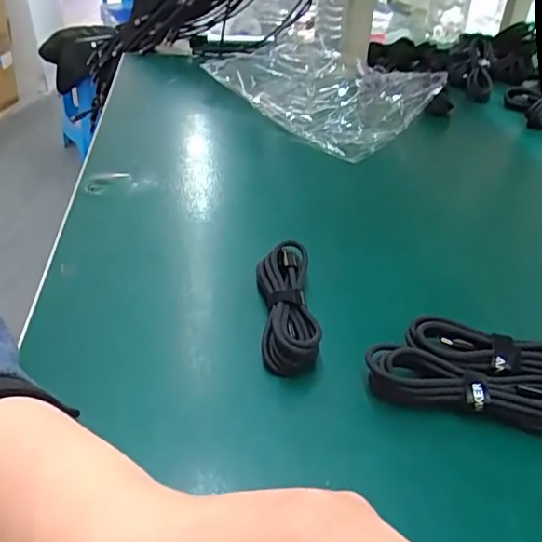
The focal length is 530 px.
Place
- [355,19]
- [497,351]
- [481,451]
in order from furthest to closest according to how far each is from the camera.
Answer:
[355,19]
[497,351]
[481,451]

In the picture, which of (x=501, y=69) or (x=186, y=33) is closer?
(x=501, y=69)

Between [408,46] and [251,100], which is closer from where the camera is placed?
[251,100]

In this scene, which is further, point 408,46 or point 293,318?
point 408,46

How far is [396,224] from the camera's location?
0.57 m

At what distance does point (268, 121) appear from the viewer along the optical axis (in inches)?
24.18

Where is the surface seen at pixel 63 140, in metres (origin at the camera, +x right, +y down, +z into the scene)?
(-0.894, -0.564, 2.265)

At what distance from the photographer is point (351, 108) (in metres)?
0.63

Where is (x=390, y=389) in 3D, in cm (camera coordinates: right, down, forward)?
(6.7, 6.7, 29.6)

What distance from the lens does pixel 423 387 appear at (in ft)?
0.96

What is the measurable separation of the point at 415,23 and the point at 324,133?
81.0 centimetres

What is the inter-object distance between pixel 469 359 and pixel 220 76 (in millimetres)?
531

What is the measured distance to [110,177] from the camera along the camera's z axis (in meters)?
0.49

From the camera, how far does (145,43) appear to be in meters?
0.85

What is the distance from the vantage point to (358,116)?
0.61 meters

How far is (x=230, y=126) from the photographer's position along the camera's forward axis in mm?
624

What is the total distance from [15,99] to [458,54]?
2402mm

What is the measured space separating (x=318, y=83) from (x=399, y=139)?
6.72 inches

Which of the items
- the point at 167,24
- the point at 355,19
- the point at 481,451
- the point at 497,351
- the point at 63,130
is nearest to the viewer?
the point at 481,451

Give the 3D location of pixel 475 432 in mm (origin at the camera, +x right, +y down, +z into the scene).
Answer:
(110, 87, 282)

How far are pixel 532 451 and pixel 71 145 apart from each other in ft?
7.53

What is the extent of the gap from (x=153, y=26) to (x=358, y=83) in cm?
37.4

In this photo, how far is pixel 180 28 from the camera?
859 millimetres
